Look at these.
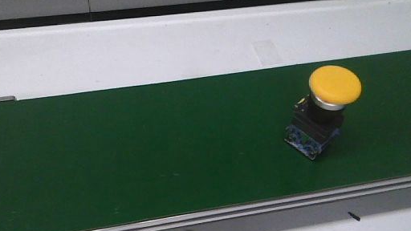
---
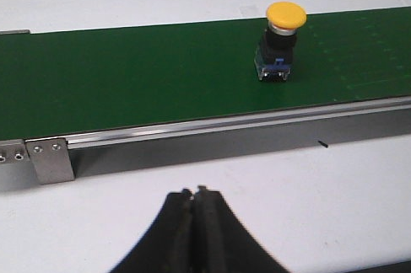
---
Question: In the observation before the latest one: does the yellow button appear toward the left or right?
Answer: right

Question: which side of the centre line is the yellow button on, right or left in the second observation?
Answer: right

